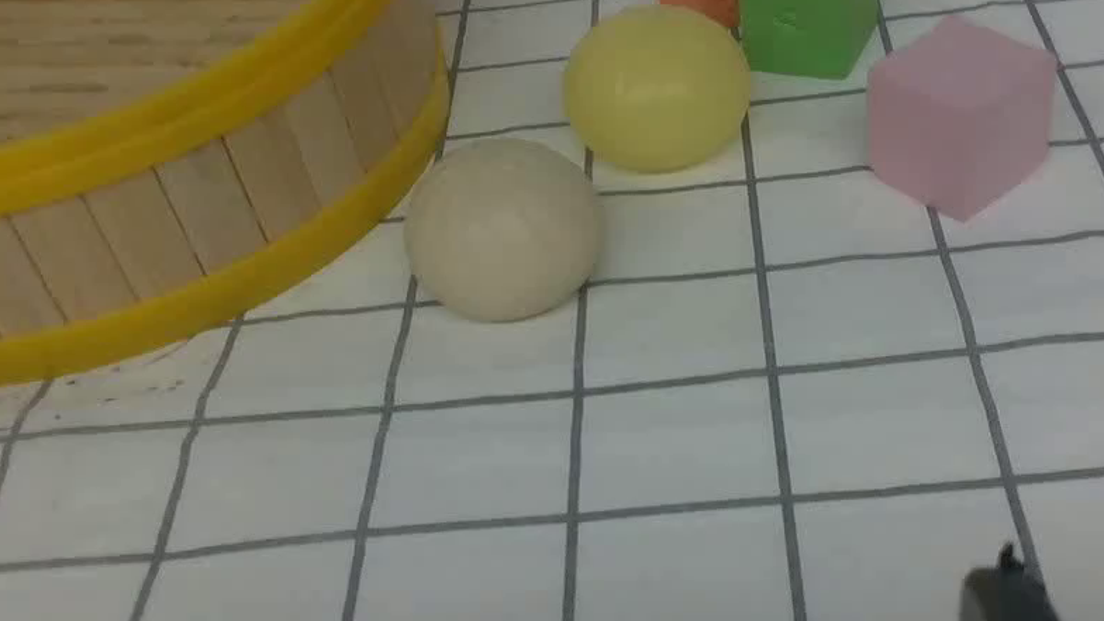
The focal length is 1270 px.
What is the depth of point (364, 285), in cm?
35.2
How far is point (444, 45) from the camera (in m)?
0.451
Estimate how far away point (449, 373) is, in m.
0.320
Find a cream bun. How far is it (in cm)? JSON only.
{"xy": [504, 231], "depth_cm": 32.4}
